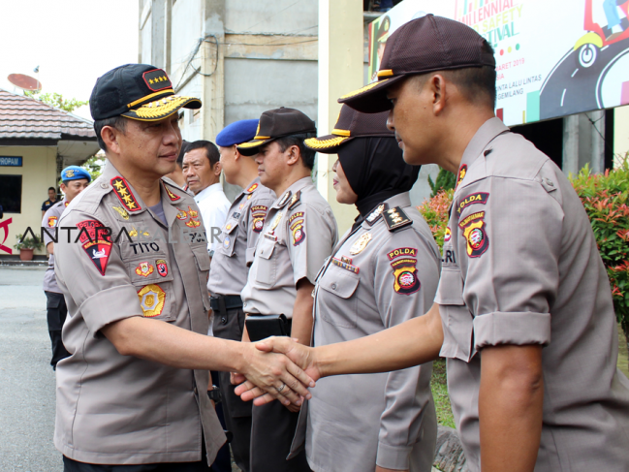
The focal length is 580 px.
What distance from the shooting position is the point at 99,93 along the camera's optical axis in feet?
6.87

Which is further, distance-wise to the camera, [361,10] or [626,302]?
[361,10]

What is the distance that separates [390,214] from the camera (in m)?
2.15

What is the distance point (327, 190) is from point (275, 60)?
26.9 ft

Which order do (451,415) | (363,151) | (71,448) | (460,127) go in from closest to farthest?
(460,127), (71,448), (363,151), (451,415)

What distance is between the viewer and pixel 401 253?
2.02 meters

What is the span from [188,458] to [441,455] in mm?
1752

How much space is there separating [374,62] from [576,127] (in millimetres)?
3317

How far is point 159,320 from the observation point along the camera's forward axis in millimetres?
1975

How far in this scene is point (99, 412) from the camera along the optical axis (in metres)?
1.90

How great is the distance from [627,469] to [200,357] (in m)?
1.24

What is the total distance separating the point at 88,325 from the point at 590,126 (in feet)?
25.0

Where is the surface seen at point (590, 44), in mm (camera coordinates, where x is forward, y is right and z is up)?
(3700, 1774, 1232)

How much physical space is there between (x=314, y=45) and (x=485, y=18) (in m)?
9.24

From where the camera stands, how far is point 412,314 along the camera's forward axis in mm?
1944

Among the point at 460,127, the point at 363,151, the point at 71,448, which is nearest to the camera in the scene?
the point at 460,127

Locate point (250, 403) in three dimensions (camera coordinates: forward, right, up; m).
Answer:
(3.16, -0.35, -0.91)

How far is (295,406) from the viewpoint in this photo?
7.69ft

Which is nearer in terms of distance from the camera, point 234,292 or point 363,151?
point 363,151

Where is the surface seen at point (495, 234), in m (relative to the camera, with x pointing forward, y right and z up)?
(1.13, 0.36, 0.00)

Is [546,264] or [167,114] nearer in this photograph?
[546,264]

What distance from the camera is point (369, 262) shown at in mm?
2065

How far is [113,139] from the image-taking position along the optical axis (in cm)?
213
